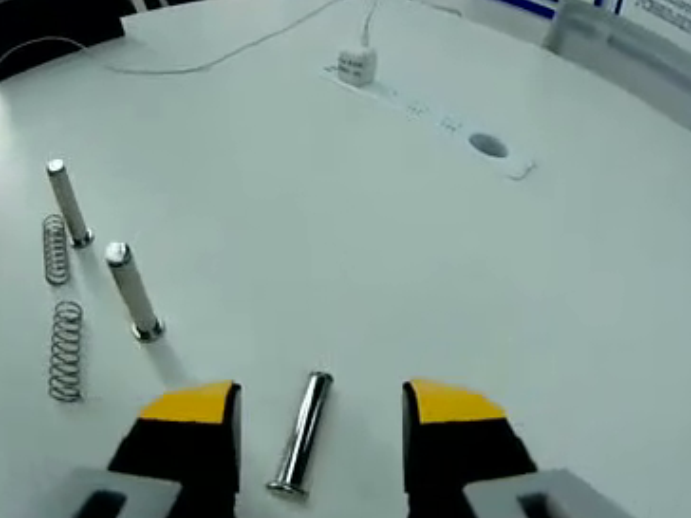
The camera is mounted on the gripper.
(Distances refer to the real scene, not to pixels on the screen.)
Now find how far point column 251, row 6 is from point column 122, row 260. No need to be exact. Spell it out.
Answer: twenty-eight inches
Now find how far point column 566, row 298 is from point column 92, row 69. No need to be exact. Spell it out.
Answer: twenty-two inches
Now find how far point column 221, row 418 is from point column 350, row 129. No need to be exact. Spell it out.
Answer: twelve inches
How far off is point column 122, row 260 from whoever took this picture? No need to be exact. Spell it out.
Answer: six inches
